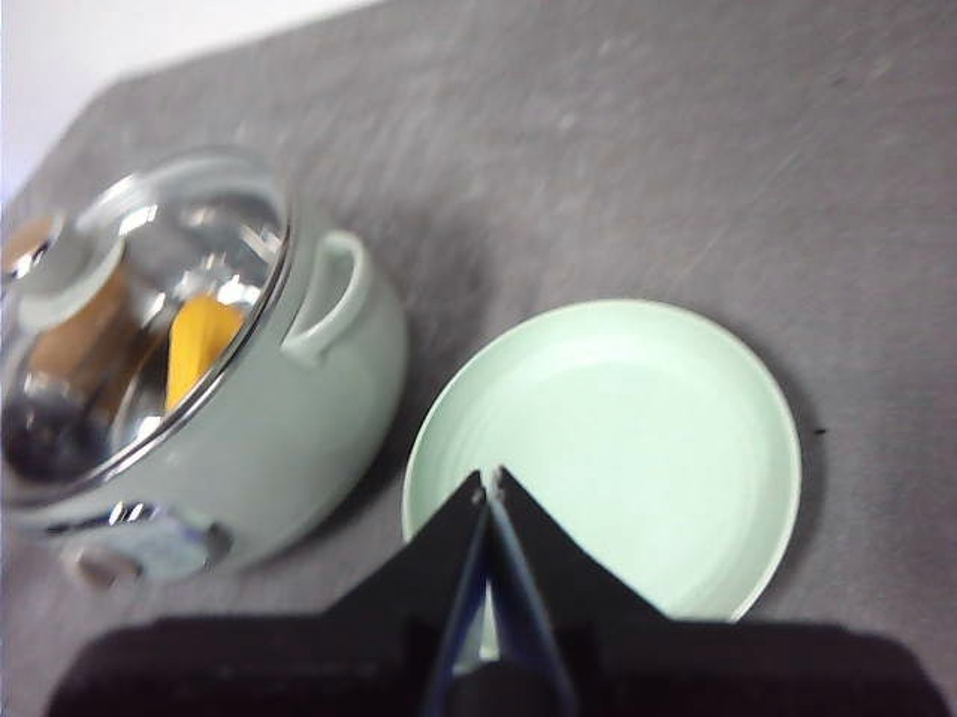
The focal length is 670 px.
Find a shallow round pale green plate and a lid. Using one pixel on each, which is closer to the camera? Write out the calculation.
Shallow round pale green plate: at (643, 424), depth: about 35.5 cm
Lid: at (135, 295), depth: about 46.7 cm
Depths: 35.5 < 46.7
Answer: shallow round pale green plate
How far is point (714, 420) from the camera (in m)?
0.338
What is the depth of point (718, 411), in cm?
33.8
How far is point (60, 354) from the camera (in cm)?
43.9
